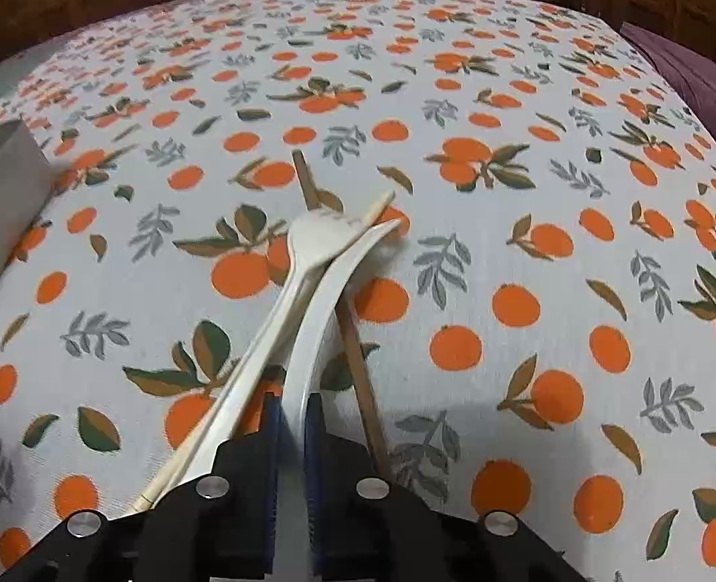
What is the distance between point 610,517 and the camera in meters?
0.108

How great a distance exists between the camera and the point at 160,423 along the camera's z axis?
0.130 metres

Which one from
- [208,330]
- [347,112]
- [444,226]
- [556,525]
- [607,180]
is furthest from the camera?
[347,112]

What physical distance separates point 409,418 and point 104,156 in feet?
0.837

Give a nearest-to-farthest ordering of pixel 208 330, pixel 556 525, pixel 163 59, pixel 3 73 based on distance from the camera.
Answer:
pixel 556 525 → pixel 208 330 → pixel 163 59 → pixel 3 73

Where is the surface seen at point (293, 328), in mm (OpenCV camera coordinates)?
(-23, 13, 145)

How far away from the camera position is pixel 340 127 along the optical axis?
0.760ft

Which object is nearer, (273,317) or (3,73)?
(273,317)

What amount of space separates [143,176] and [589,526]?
0.907 ft

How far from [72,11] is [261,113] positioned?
1.505 meters

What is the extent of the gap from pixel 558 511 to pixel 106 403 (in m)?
0.169

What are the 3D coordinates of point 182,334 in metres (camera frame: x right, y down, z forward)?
(-0.069, 0.017, 0.152)

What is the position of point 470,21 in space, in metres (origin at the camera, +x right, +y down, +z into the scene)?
(0.131, -0.284, 0.361)

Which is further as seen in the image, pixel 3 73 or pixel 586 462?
pixel 3 73

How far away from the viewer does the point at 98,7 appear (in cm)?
97.9

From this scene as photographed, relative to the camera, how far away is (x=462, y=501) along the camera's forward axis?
0.116 m

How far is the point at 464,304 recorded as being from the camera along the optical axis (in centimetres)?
15.9

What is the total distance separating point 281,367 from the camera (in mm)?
142

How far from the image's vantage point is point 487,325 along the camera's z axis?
15.2cm

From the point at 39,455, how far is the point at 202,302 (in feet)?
0.318

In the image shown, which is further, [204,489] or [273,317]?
[273,317]

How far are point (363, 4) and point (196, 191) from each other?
35.5cm

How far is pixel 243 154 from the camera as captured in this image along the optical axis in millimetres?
220
